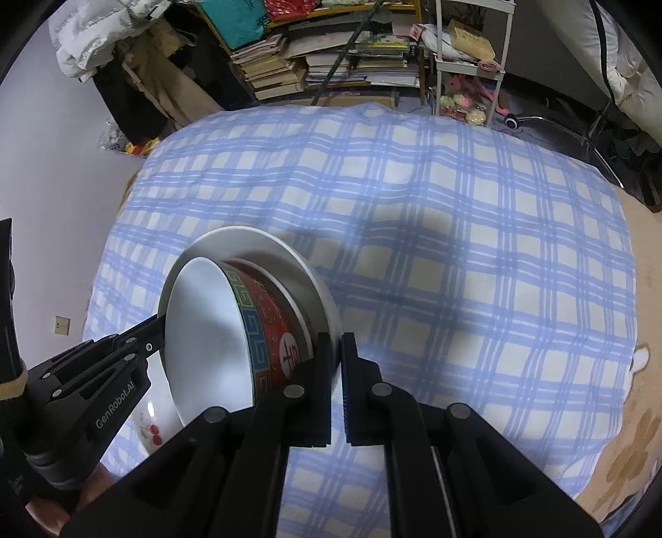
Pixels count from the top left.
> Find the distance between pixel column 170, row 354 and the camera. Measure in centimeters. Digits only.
14.7
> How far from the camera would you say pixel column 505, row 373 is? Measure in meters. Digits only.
0.172
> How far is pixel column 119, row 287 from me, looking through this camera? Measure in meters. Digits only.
0.318
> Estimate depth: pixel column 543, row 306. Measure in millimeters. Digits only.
170
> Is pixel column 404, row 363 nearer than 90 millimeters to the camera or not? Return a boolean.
False
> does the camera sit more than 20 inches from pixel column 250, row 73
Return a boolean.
True
